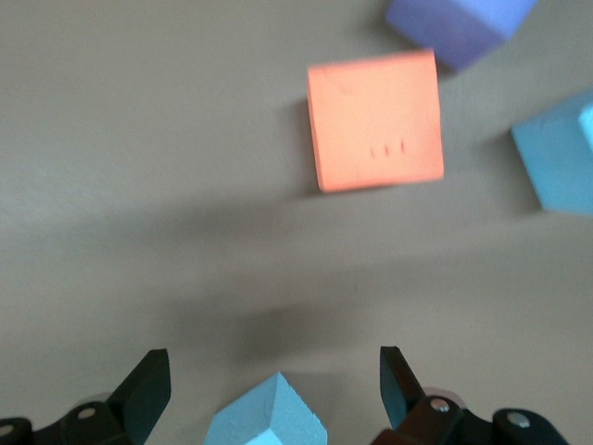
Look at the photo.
The orange block near 373,107 is the target; the vertical direction the blue cube near 461,30 needs to travel in the image is down.
Taking the orange block near 373,107 as reference, the light blue block near 554,141 appears on the right side in the photo.
If the blue cube near 461,30 were picked up and set down at the light blue block near 554,141, it would have traveled across the image to the right.
the on-screen vertical direction for getting the light blue block near 554,141 to the blue cube near 461,30 is up
